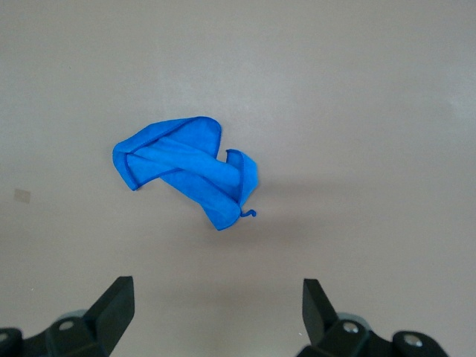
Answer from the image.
- the towel at (175,150) vertical offset from gripper line, gripper frame: Up 7cm.
- sideways offset of the towel at (175,150) from fingertips: Left 10cm.
- remaining end effector advance to the towel at (175,150): 38cm.
